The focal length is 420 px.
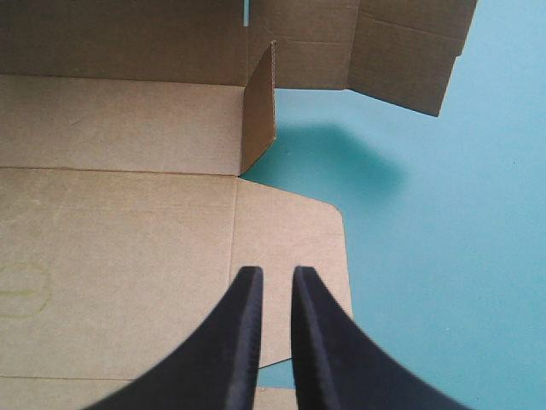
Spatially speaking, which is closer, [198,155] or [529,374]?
[529,374]

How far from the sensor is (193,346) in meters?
0.08

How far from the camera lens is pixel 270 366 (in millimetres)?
305

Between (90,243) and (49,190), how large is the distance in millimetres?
73

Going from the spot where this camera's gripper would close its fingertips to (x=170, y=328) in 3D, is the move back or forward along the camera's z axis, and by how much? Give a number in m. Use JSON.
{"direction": "forward", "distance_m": 0.197}

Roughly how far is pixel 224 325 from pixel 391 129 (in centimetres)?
39.1

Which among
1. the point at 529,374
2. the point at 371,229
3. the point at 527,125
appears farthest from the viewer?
the point at 527,125

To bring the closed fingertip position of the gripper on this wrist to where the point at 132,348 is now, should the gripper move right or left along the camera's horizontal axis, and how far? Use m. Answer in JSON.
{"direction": "left", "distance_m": 0.103}

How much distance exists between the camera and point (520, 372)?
30.6cm

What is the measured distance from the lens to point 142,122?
0.44m

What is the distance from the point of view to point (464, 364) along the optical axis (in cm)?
31.0

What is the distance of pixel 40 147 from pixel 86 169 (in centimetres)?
5.7

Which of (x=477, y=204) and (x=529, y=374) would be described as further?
(x=477, y=204)

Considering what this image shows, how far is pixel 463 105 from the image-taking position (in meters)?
0.47

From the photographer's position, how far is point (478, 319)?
1.079ft

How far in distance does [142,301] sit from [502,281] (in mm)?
290

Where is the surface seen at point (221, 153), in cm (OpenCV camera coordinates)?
(-5.1, -3.2, 41.9)

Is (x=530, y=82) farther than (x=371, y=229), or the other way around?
(x=530, y=82)

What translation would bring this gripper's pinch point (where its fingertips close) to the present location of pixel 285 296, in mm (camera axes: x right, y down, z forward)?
(9, 57, 214)

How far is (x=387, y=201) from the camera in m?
0.39

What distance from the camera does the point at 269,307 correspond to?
0.33m

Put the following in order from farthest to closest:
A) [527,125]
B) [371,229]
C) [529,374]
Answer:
[527,125]
[371,229]
[529,374]

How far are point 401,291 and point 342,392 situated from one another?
0.30 meters

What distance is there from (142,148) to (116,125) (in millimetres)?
42

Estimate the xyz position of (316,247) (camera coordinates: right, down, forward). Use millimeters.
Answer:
(39, 53, 362)

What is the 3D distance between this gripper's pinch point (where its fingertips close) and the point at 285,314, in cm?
21.7

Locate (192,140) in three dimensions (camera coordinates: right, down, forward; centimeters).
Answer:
(-8.1, -4.5, 42.7)
